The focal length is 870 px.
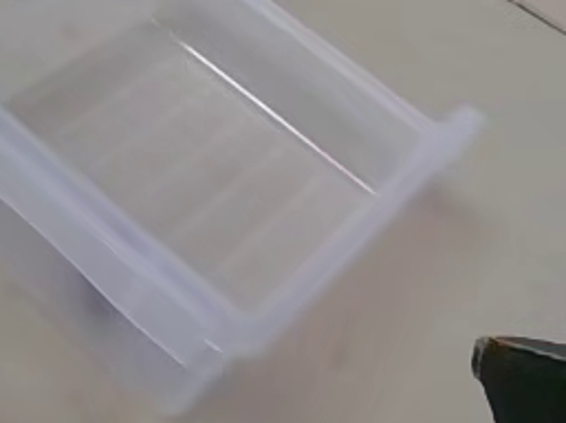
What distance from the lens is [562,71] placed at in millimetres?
323

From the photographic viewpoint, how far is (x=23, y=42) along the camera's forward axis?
0.777 ft

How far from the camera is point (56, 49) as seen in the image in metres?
0.239

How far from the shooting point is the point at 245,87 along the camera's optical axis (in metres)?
0.255

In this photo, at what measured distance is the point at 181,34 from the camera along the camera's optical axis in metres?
0.260

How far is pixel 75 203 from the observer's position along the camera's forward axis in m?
0.194

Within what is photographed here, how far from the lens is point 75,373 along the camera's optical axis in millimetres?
184

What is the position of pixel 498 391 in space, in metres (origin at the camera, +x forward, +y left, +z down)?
(0.103, -0.024, 0.021)

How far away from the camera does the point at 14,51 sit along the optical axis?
233 mm

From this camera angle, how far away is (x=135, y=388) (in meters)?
0.187
